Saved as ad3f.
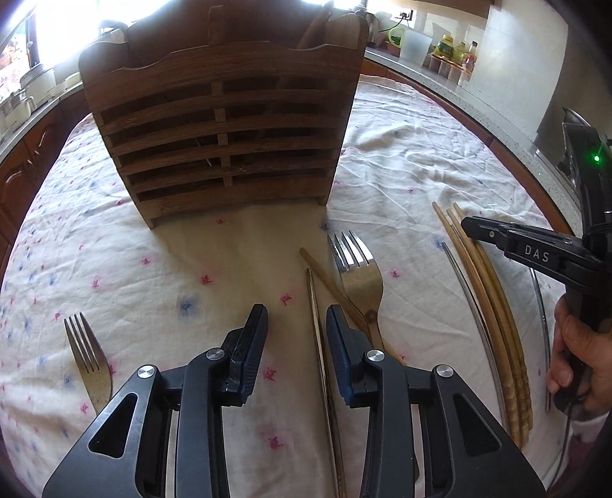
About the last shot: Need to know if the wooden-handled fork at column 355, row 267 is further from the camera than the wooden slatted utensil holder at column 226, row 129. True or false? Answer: true
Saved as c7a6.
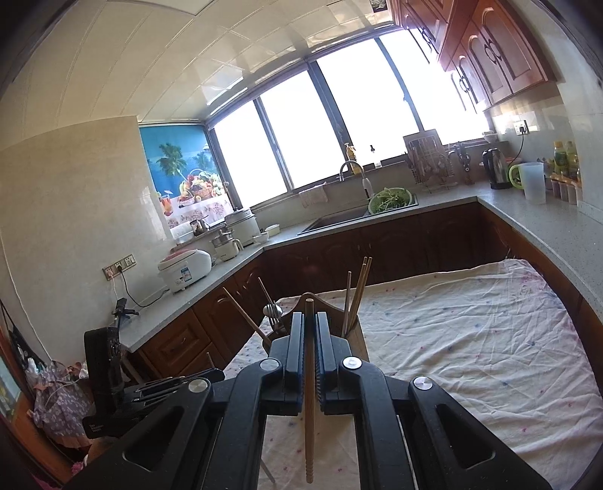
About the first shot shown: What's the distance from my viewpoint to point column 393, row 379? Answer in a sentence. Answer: That's 0.066 m.
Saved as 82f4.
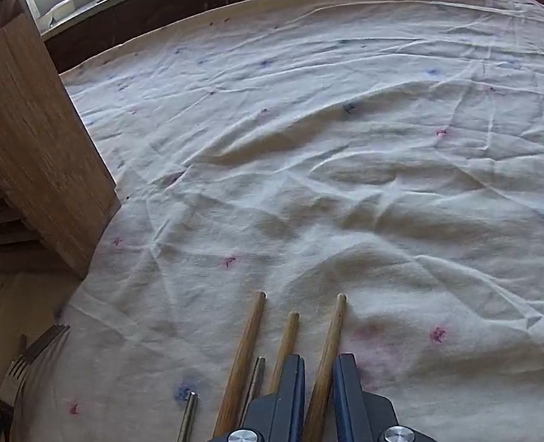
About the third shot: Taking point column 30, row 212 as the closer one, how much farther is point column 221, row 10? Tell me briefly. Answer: By about 0.237 m.
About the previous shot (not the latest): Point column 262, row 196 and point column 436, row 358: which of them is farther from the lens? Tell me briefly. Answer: point column 262, row 196
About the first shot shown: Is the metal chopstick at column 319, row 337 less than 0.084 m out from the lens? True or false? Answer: false
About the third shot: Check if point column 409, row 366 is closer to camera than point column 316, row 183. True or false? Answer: true
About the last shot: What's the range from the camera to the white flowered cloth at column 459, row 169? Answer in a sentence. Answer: I'd say 0.169 m.
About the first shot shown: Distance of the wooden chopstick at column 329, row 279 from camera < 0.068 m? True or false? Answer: false
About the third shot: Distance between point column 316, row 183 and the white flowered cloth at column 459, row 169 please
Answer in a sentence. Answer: That's roughly 0.073 m.
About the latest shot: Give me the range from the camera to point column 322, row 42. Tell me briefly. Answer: Maybe 0.313 m.
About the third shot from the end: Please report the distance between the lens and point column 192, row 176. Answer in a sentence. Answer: I'd say 0.130 m.
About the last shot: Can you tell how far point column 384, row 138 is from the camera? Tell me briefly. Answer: Depth: 0.197 m.
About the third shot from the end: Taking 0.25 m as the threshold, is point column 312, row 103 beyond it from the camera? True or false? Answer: false
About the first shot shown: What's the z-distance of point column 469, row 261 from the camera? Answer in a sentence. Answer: The depth is 0.158 m.
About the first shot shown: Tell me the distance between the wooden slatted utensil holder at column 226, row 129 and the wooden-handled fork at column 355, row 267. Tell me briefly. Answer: Somewhere around 0.107 m.
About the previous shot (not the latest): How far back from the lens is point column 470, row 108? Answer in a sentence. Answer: It's roughly 1.027 m from the lens.
